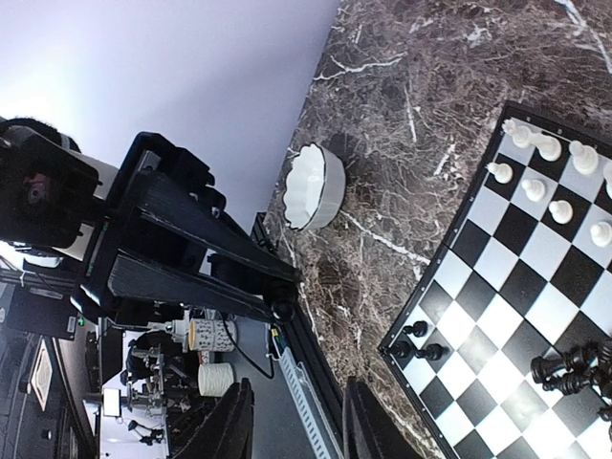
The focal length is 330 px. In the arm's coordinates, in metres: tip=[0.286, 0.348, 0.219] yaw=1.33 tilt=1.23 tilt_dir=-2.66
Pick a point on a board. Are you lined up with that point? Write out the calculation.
Board: pixel (513, 291)
Where the gripper would land if it went straight down: (539, 345)
Offset right in the picture ≈ -0.018 m
Offset up in the picture ≈ 0.043 m
Picture right, in the arm's axes = (cos(yaw), sin(yaw)) = (cos(1.33), sin(1.33)) = (0.238, 0.971)
Picture up, in the arm's axes = (-sin(yaw), cos(yaw)) = (-0.971, 0.238)
Move = offset right * picture right + offset up * picture up = -0.018 * (0.238, 0.971) + 0.043 * (-0.971, 0.238) = (-0.046, -0.007) m
Goal = tip + move = (0.286, 0.348) + (-0.046, -0.007) = (0.240, 0.341) m
Distance to move = sqrt((-0.046)^2 + (-0.007)^2) = 0.047 m
Lined up (within 0.02 m)? 0.047 >= 0.02, so no
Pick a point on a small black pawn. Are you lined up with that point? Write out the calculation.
Small black pawn: pixel (432, 353)
Where the gripper would land if it went straight down: (539, 345)
Offset right in the picture ≈ -0.100 m
Offset up in the picture ≈ 0.001 m
Picture right, in the arm's axes = (cos(yaw), sin(yaw)) = (cos(1.33), sin(1.33)) = (0.238, 0.971)
Picture up, in the arm's axes = (-sin(yaw), cos(yaw)) = (-0.971, 0.238)
Move = offset right * picture right + offset up * picture up = -0.100 * (0.238, 0.971) + 0.001 * (-0.971, 0.238) = (-0.025, -0.097) m
Goal = tip + move = (0.286, 0.348) + (-0.025, -0.097) = (0.261, 0.251) m
Distance to move = sqrt((-0.025)^2 + (-0.097)^2) = 0.100 m
Lined up (within 0.02 m)? 0.100 >= 0.02, so no
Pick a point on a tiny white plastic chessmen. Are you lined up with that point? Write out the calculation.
Tiny white plastic chessmen: pixel (534, 186)
Where the gripper would land if it went straight down: (539, 345)
Offset right in the picture ≈ 0.023 m
Offset up in the picture ≈ 0.109 m
Picture right, in the arm's axes = (cos(yaw), sin(yaw)) = (cos(1.33), sin(1.33)) = (0.238, 0.971)
Picture up, in the arm's axes = (-sin(yaw), cos(yaw)) = (-0.971, 0.238)
Move = offset right * picture right + offset up * picture up = 0.023 * (0.238, 0.971) + 0.109 * (-0.971, 0.238) = (-0.100, 0.048) m
Goal = tip + move = (0.286, 0.348) + (-0.100, 0.048) = (0.186, 0.396) m
Distance to move = sqrt((-0.100)^2 + 0.048^2) = 0.111 m
Lined up (within 0.02 m)? 0.111 >= 0.02, so no
